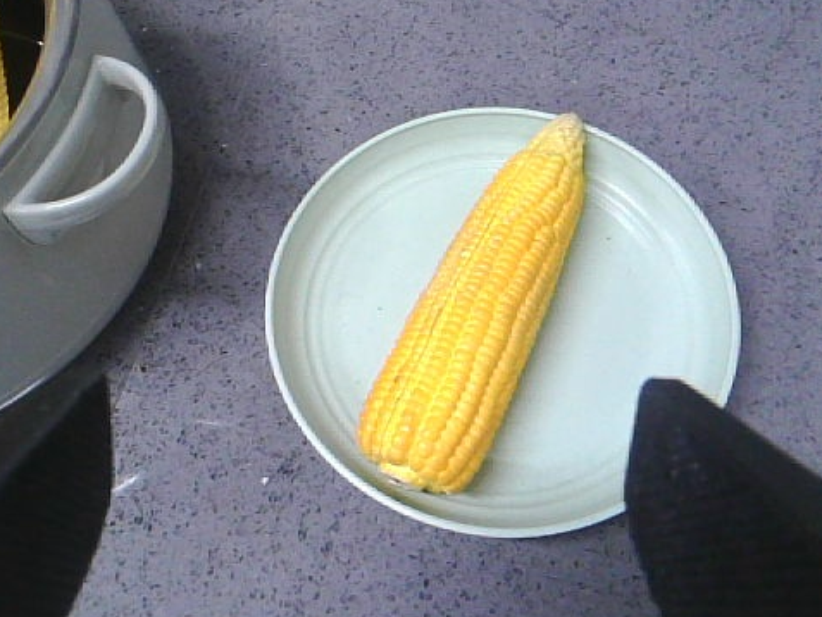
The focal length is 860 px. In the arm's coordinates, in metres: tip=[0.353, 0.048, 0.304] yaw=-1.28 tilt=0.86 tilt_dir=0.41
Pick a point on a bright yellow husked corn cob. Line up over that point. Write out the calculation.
Bright yellow husked corn cob: pixel (443, 388)
Spot straight below the gripper: (448, 594)
Error right in the image ≈ 0.002 m
Error up in the image ≈ 0.067 m
Image right, in the arm's axes = (cos(yaw), sin(yaw)) = (cos(-1.28), sin(-1.28)) = (0.287, -0.958)
Image up, in the arm's axes = (-sin(yaw), cos(yaw)) = (0.958, 0.287)
Move = error right × image right + error up × image up = 0.002 × (0.287, -0.958) + 0.067 × (0.958, 0.287) = (0.065, 0.017) m
New position = tip + move = (0.353, 0.048) + (0.065, 0.017) = (0.418, 0.065) m
Distance to move = √(0.065² + 0.017²) = 0.067 m
Lined up already (within 0.02 m)? 0.067 ≥ 0.02, so no
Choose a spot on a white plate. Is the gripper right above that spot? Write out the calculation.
White plate: pixel (643, 307)
Spot straight below the gripper: (448, 594)
Error right in the image ≈ 0.089 m
Error up in the image ≈ 0.114 m
Image right, in the arm's axes = (cos(yaw), sin(yaw)) = (cos(-1.28), sin(-1.28)) = (0.287, -0.958)
Image up, in the arm's axes = (-sin(yaw), cos(yaw)) = (0.958, 0.287)
Move = error right × image right + error up × image up = 0.089 × (0.287, -0.958) + 0.114 × (0.958, 0.287) = (0.135, -0.053) m
New position = tip + move = (0.353, 0.048) + (0.135, -0.053) = (0.488, -0.005) m
Distance to move = √(0.135² + (-0.053)²) = 0.145 m
Lined up (within 0.02 m)? 0.145 ≥ 0.02, so no
